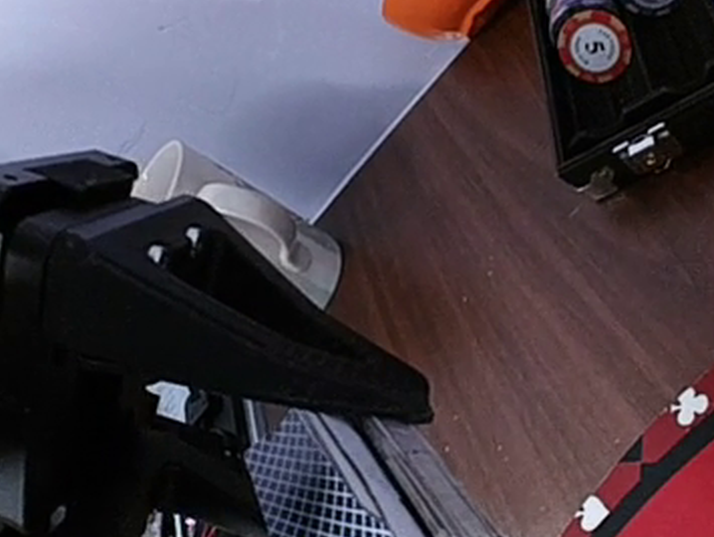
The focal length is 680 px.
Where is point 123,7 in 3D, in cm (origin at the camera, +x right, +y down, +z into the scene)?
(-17.9, -19.4, 47.1)

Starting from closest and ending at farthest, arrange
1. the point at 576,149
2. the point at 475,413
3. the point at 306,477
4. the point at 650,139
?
the point at 306,477 < the point at 650,139 < the point at 576,149 < the point at 475,413

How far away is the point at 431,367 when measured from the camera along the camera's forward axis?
14.68 inches

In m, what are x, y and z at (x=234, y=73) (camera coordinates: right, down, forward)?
(-0.099, -0.153, 0.522)

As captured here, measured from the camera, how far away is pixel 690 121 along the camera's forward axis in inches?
10.52

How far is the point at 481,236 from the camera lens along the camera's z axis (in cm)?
38.1

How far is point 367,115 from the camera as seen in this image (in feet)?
1.843

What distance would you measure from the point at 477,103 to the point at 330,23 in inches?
5.91

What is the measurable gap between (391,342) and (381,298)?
3.6 cm

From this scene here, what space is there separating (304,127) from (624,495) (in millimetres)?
404

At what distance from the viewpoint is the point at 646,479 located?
0.805ft

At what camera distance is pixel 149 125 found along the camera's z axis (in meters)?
0.537

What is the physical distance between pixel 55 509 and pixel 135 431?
3.6 centimetres

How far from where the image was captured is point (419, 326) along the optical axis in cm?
39.4

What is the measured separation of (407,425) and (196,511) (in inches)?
3.05

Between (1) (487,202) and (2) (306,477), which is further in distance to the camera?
(1) (487,202)

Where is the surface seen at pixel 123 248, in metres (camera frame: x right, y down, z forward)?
(-0.044, -0.004, 0.124)

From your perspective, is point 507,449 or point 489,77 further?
point 489,77

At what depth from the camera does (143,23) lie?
1.584 ft

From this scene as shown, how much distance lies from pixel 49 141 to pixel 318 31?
24.1cm

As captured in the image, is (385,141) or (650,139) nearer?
(650,139)

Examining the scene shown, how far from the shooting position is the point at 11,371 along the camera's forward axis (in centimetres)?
12.1

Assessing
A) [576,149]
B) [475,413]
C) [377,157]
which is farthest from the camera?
[377,157]
